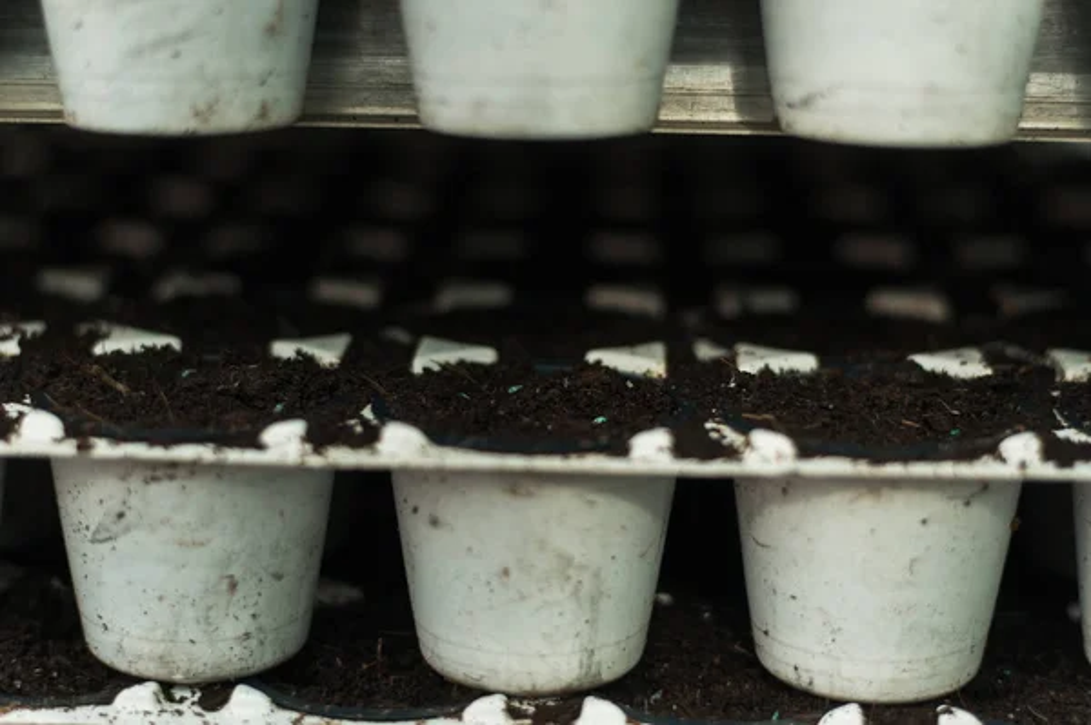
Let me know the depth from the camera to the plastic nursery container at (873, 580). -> 37.9 centimeters
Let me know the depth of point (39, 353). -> 39.9 centimeters
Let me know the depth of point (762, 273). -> 44.3 centimeters
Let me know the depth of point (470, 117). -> 35.3 centimeters
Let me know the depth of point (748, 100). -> 38.1 centimeters
